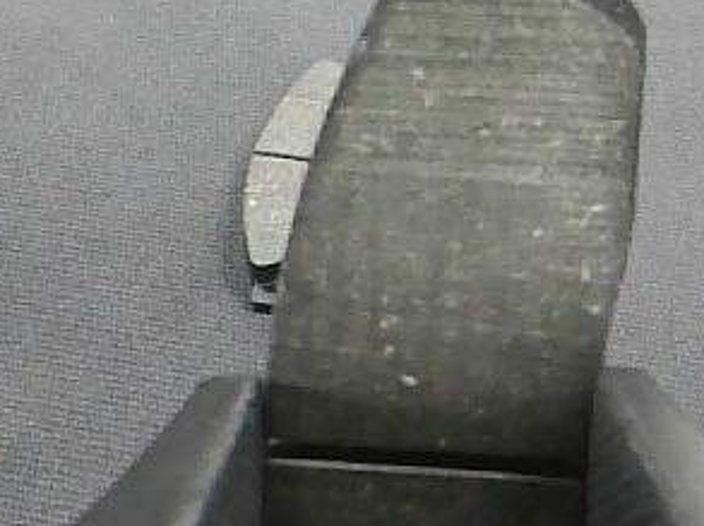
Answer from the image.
**Question:** In terms of distance from the camera, does the surface at (700, 80) exceed the surface at (448, 15)? Yes or no?
**Answer:** Yes.

**Question:** Where along the depth axis is the surface at (616, 15), counting from the camera? I need it in cm. Tell me briefly.
**Answer:** The distance between the lens and the surface at (616, 15) is 11.7 cm.

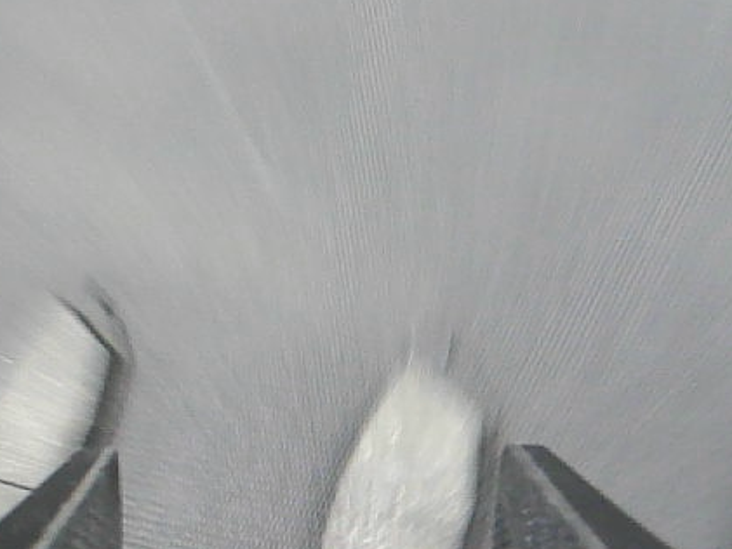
**Question:** Where along the depth axis is the surface at (531, 98), counting from the camera? I need it in cm. Tell me briefly.
**Answer:** The distance between the lens and the surface at (531, 98) is 24.7 cm.

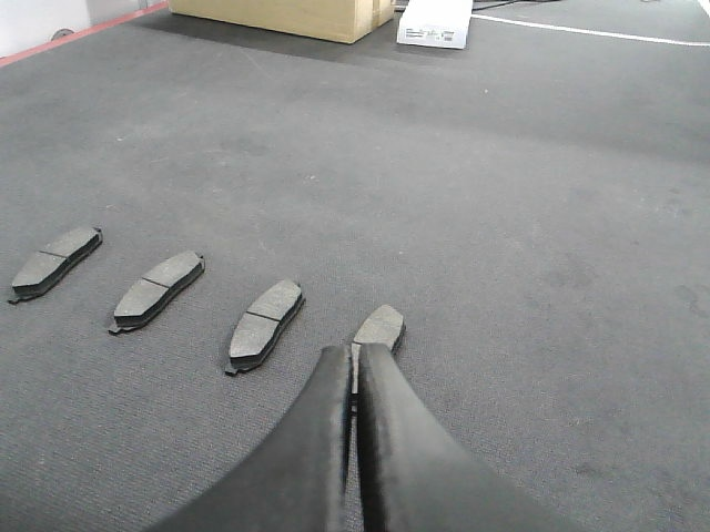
**Question:** Where along the depth axis is the surface at (387, 16), counting from the camera? I need it in cm. Tell me briefly.
**Answer:** The distance between the lens and the surface at (387, 16) is 126.4 cm.

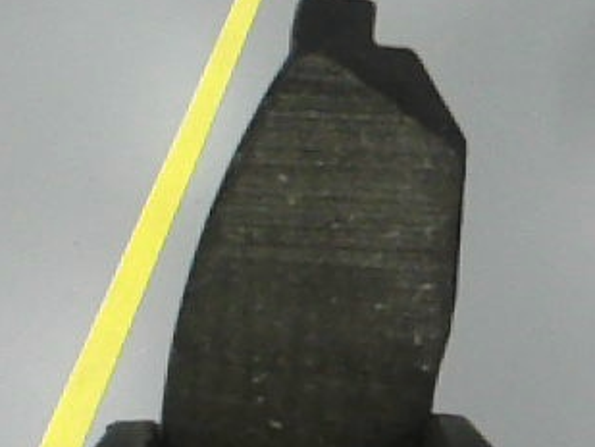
**Question:** Where along the depth axis is the surface at (486, 49), counting from the camera? I need it in cm. Tell me briefly.
**Answer:** The distance between the lens and the surface at (486, 49) is 198.2 cm.

